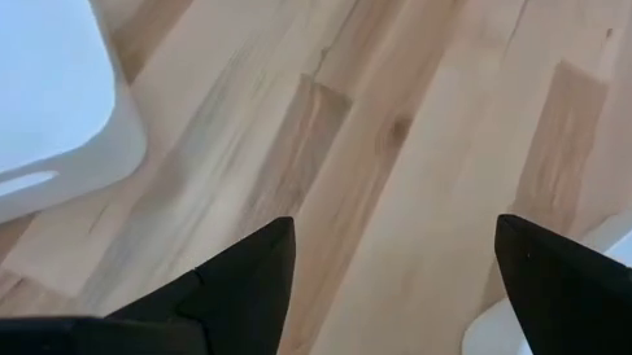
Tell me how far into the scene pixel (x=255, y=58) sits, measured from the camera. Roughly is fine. 29 centimetres
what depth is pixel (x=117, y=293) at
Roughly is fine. 25 centimetres
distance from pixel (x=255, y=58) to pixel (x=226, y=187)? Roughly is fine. 9 centimetres
